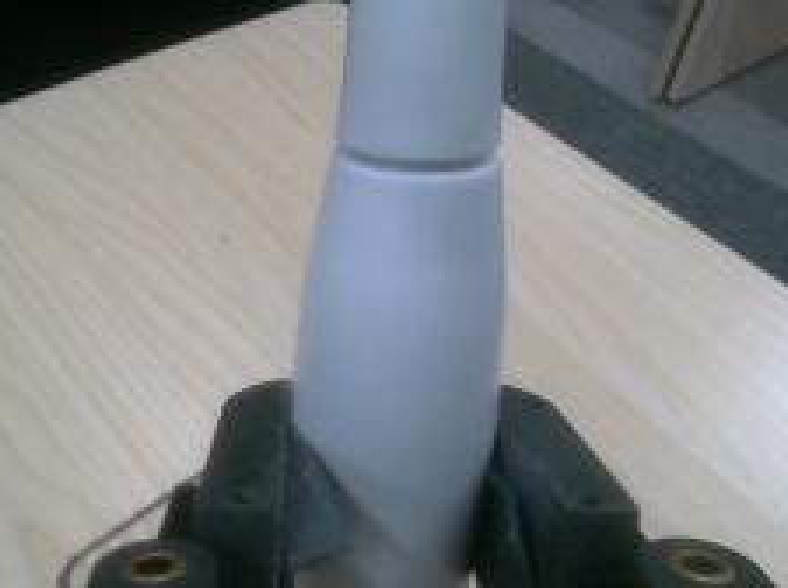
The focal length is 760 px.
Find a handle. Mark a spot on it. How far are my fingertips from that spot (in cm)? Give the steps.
Where the fingertips would meet: at (370, 436), depth ≈ 11.2 cm
Handle: at (394, 407), depth ≈ 8.3 cm
Ahead = object depth - fingertip depth = 8.3 - 11.2 = -2.9 cm
Right of the fingertips ≈ 0.0 cm
Down from the fingertips ≈ -0.5 cm
Distance = √(ahead² + right² + down²) = √((-2.9)² + 0.0² + (-0.5)²) = 2.9 cm
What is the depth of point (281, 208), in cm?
40.4
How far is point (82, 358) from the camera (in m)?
0.342
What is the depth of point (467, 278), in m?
0.079
